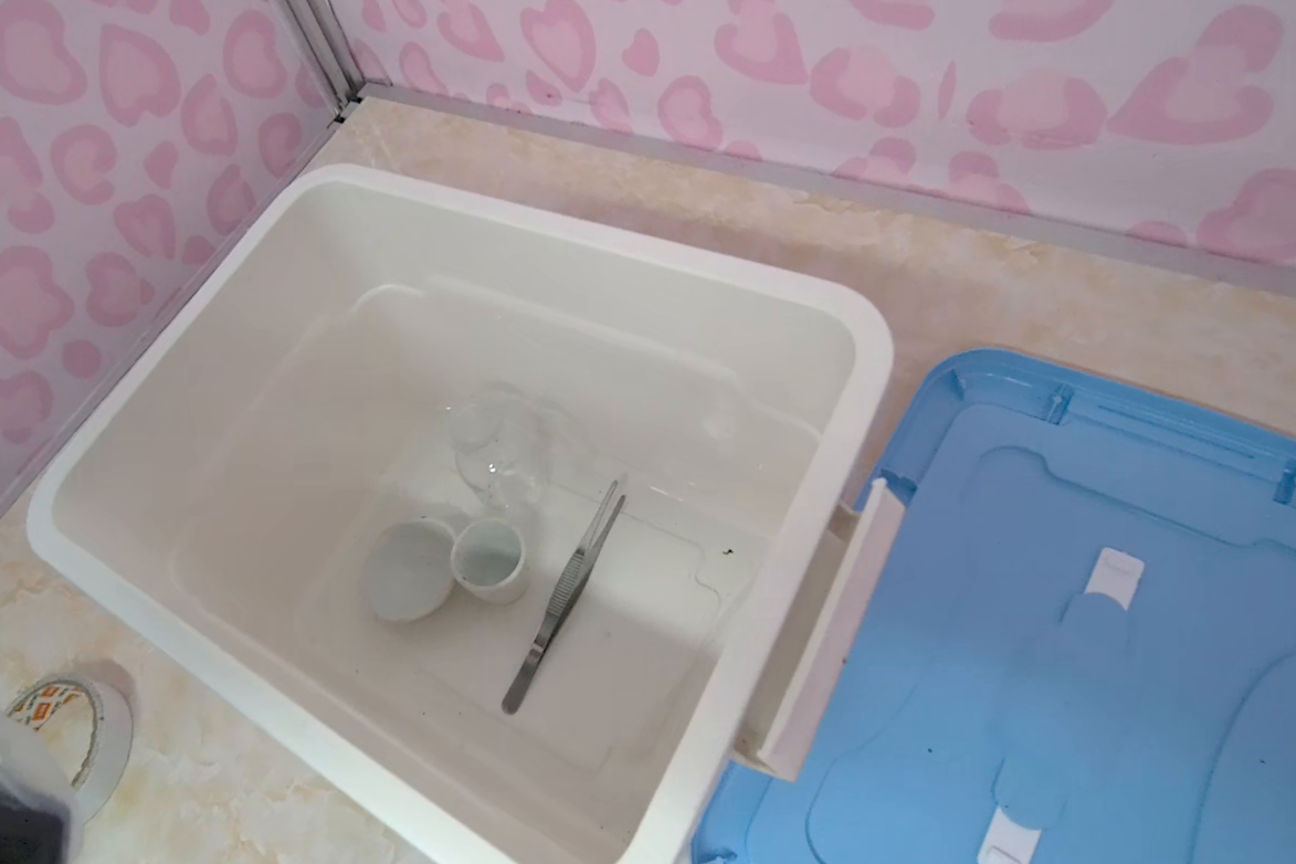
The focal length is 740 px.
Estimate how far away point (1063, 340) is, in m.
0.441
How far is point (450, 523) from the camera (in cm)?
48.3
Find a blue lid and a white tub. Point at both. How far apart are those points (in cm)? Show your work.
Blue lid: at (1213, 735), depth: about 33.1 cm
White tub: at (227, 486), depth: about 41.4 cm
Gap in the image plane: about 49.0 cm
Depth gap = 41.4 - 33.1 = 8.3 cm
Straight-line distance = sqrt(gap in the image plane^2 + depth gap^2) = sqrt(49.0^2 + 8.3^2) = 49.7 cm
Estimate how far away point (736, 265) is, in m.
0.301
